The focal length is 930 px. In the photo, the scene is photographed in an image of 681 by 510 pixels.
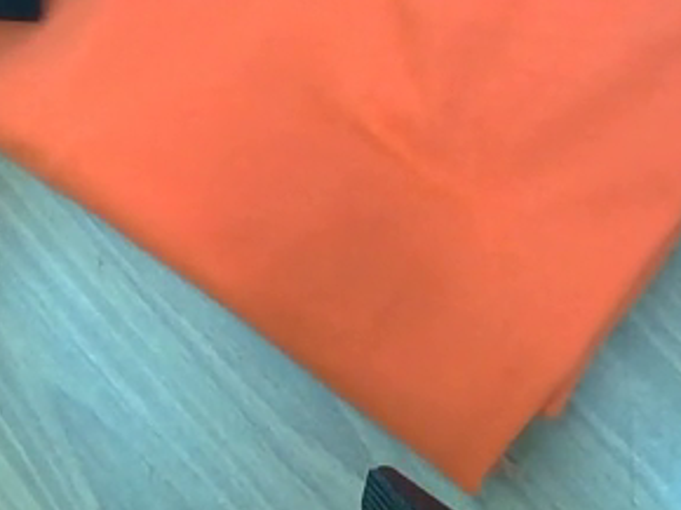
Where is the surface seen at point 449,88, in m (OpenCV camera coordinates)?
(0.030, -0.048, 0.286)

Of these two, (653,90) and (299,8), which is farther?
(299,8)

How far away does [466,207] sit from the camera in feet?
0.906

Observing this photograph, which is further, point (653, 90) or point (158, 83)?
point (158, 83)

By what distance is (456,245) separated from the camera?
274mm

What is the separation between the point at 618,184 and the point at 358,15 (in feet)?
0.302

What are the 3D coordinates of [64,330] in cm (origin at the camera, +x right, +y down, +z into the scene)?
(-9.6, 2.6, 31.5)

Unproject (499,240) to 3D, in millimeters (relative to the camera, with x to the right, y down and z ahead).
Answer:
(43, -3, 272)

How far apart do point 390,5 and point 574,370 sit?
0.121 m

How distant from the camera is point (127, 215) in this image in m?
0.291

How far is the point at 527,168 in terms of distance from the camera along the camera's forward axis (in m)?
0.276

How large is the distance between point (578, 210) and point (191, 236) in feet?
0.365

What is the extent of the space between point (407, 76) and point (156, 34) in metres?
0.080

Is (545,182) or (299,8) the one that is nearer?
(545,182)

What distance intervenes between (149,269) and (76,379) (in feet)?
0.152

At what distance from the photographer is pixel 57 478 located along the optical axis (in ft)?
1.007

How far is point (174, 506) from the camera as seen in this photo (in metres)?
0.297

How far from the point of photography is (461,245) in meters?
0.274

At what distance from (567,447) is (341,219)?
93 millimetres

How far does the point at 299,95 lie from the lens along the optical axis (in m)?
0.291

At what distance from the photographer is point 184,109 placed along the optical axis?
0.293 m
